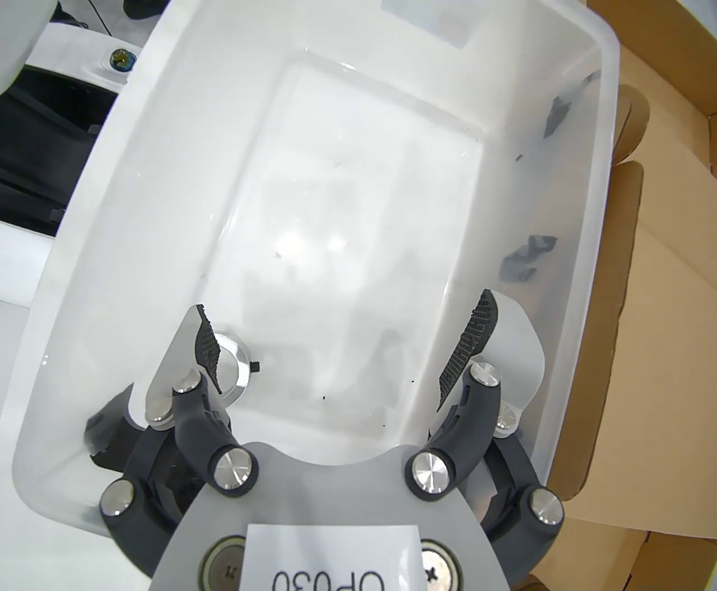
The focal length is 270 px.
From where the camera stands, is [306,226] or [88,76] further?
[88,76]

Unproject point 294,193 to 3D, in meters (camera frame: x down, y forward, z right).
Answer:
(-0.072, 0.193, -0.033)

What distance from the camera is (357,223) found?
19.8 centimetres

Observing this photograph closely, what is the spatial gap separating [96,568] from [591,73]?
17.05 inches

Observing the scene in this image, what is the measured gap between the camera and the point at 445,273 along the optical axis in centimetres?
20.6

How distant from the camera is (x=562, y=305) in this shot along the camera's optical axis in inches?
4.77

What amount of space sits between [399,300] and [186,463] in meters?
0.156

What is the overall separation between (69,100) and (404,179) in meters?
0.753

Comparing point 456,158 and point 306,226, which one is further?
point 456,158

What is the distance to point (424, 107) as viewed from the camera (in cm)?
21.3

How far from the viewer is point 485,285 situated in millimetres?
178

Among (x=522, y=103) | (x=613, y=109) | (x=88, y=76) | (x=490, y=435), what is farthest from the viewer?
(x=88, y=76)

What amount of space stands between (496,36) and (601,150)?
9.9 cm

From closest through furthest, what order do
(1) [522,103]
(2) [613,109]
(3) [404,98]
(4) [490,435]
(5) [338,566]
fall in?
(5) [338,566], (4) [490,435], (2) [613,109], (1) [522,103], (3) [404,98]

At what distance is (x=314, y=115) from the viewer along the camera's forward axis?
19.9 cm

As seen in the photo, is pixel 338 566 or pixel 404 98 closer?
pixel 338 566

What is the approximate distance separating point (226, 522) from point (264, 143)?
0.210 m

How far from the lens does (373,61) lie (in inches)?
7.91

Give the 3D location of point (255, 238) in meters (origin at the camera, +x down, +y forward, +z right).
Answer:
(-0.039, 0.188, -0.058)

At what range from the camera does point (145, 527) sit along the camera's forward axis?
6.0cm

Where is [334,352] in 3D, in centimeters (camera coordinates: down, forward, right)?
(4.0, 19.1, -0.4)

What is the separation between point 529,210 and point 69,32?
0.911 meters

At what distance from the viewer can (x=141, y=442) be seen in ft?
0.254
